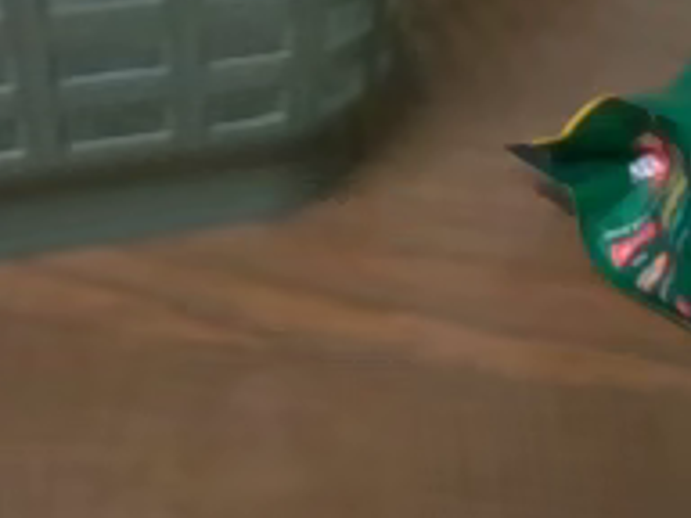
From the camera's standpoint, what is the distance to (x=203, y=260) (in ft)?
1.216

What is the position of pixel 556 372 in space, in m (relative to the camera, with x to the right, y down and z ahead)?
(0.060, 0.032, 0.333)

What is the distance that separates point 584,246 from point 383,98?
4.14 inches

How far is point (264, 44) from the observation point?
1.088ft

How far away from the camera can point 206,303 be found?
0.356 meters

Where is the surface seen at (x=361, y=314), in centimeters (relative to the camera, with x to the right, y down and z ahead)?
(0.6, 1.6, 35.3)

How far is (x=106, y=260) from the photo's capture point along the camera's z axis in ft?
1.217

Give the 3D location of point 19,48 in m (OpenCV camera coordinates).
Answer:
(-0.078, -0.053, 0.312)

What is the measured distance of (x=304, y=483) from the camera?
30.8 cm

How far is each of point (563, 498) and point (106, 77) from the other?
0.162 meters

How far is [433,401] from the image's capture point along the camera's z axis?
32.7cm

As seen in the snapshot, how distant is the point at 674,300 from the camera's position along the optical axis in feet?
1.104

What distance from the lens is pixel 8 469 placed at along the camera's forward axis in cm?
31.4

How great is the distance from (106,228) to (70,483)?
11.36 inches

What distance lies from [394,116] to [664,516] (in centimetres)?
18.6

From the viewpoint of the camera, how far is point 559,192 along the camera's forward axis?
1.293 feet

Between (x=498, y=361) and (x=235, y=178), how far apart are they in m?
0.097
